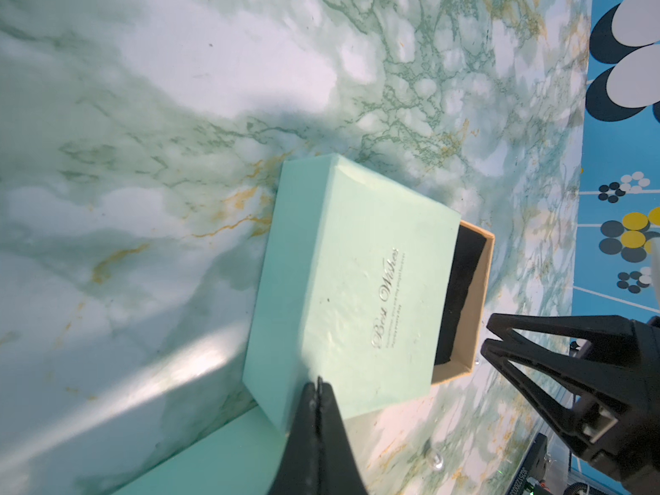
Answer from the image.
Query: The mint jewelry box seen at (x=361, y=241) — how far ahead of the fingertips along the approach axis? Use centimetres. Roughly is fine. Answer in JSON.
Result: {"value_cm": 4}
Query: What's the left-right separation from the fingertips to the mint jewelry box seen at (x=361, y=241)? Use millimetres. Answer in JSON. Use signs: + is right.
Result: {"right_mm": 21}
